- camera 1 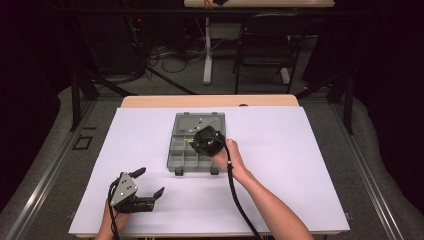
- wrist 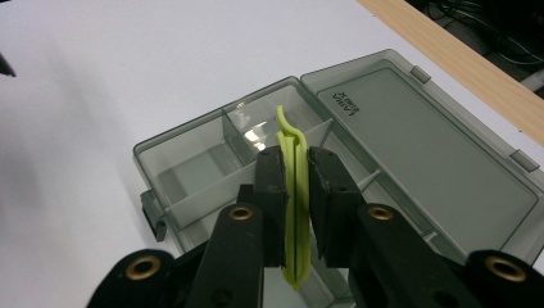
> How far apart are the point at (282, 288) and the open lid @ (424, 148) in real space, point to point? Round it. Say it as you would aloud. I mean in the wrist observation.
seven inches
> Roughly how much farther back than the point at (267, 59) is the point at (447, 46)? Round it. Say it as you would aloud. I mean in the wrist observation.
two inches
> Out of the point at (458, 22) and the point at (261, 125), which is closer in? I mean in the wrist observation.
the point at (261, 125)
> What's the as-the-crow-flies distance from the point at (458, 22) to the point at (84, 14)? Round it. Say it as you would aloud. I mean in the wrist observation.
sixty-eight inches
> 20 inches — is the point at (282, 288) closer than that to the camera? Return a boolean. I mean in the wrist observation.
true
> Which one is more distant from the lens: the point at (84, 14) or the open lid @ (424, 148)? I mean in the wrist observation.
the point at (84, 14)
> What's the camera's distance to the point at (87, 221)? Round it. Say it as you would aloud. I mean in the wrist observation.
seven inches
